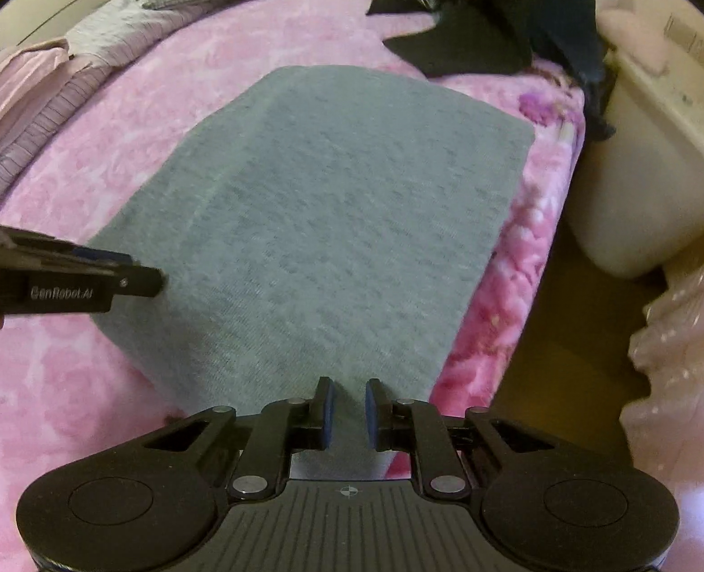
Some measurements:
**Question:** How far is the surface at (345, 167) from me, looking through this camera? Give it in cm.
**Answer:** I'd say 18.6 cm.

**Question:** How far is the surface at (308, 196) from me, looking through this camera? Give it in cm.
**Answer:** I'd say 18.0 cm.

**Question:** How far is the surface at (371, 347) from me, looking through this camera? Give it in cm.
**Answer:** I'd say 14.3 cm.

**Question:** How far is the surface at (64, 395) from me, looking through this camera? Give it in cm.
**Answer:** I'd say 20.8 cm.

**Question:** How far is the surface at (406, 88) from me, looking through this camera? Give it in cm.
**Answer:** I'd say 20.8 cm.

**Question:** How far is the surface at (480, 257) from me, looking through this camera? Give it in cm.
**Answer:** I'd say 15.2 cm.

